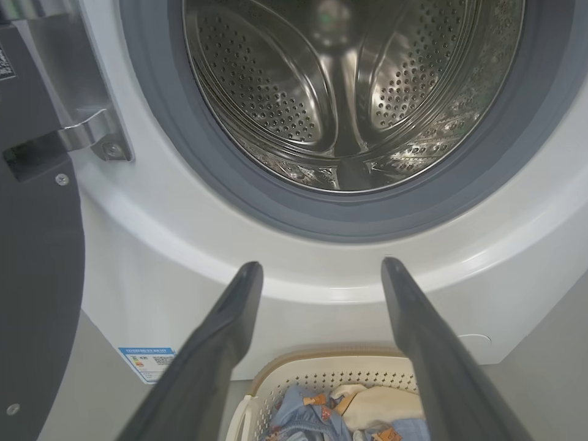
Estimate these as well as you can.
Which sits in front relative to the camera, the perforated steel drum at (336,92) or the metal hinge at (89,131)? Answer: That's the metal hinge.
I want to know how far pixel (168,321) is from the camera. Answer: Roughly 36.5 centimeters.
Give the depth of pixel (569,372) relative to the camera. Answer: Depth: 46.9 centimeters.
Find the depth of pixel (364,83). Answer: Its depth is about 50.3 centimeters.
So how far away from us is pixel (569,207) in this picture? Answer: Maybe 26.3 centimeters.
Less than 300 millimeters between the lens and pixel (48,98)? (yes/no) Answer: yes
